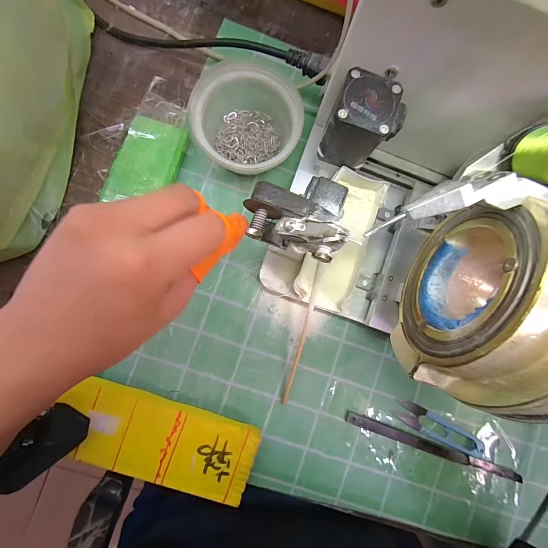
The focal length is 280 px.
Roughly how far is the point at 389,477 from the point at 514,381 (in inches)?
9.32

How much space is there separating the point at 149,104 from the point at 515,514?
0.579m

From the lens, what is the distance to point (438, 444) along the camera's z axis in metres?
0.289

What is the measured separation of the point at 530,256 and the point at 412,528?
327 mm

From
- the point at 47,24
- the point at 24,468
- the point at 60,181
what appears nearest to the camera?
the point at 24,468

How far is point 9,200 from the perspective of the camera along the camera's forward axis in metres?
0.237

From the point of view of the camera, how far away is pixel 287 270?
27.0 cm

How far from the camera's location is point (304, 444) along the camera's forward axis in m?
0.284

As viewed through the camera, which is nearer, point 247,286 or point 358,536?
point 247,286

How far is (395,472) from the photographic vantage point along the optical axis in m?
0.291

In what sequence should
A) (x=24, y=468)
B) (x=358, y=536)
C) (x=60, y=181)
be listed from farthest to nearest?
(x=358, y=536)
(x=60, y=181)
(x=24, y=468)

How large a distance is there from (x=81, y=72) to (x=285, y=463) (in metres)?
0.445

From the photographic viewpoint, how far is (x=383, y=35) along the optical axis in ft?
0.584

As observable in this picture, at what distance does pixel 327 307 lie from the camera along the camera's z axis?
270 millimetres

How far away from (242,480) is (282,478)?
4.8 centimetres

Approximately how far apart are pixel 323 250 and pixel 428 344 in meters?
0.078

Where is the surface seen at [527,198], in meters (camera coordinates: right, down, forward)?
(0.114, -0.034, 0.125)

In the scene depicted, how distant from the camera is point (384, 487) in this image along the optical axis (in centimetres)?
28.9

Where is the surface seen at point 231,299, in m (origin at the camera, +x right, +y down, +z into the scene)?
(-0.043, 0.026, 0.285)

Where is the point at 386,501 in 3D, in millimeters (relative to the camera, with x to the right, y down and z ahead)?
(117, 236, 288)

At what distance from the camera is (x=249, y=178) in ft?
0.973

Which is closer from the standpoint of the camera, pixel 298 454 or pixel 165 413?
pixel 165 413
